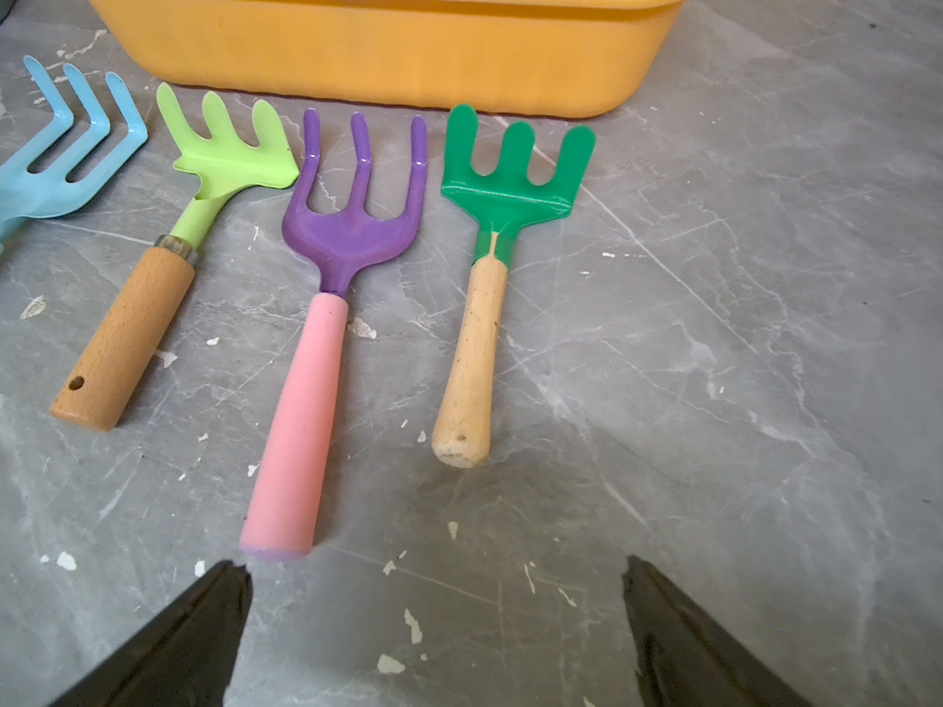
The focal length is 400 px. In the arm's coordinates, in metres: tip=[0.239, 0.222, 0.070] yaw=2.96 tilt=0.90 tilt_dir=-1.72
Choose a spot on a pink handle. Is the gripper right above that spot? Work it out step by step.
Pink handle: at (280, 524)
Where the gripper would land: (427, 571)
Error right in the picture ≈ -0.052 m
Error up in the picture ≈ 0.014 m
Picture right, in the arm's axes = (cos(yaw), sin(yaw)) = (cos(2.96), sin(2.96)) = (-0.984, 0.181)
Picture up, in the arm's axes = (-sin(yaw), cos(yaw)) = (-0.181, -0.984)
Move = error right × picture right + error up × picture up = -0.052 × (-0.984, 0.181) + 0.014 × (-0.181, -0.984) = (0.049, -0.023) m
Target = tip + move = (0.239, 0.222) + (0.049, -0.023) = (0.288, 0.199) m
Distance to move = √(0.049² + (-0.023)²) = 0.054 m
Lined up (within 0.02 m)? 0.054 ≥ 0.02, so no
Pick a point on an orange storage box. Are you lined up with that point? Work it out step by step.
Orange storage box: at (536, 57)
Where the gripper would land: (427, 571)
Error right in the picture ≈ 0.058 m
Error up in the picture ≈ 0.229 m
Picture right, in the arm's axes = (cos(yaw), sin(yaw)) = (cos(2.96), sin(2.96)) = (-0.984, 0.181)
Picture up, in the arm's axes = (-sin(yaw), cos(yaw)) = (-0.181, -0.984)
Move = error right × picture right + error up × picture up = 0.058 × (-0.984, 0.181) + 0.229 × (-0.181, -0.984) = (-0.099, -0.215) m
Target = tip + move = (0.239, 0.222) + (-0.099, -0.215) = (0.140, 0.007) m
Distance to move = √((-0.099)² + (-0.215)²) = 0.237 m
Lined up (within 0.02 m)? 0.237 ≥ 0.02, so no
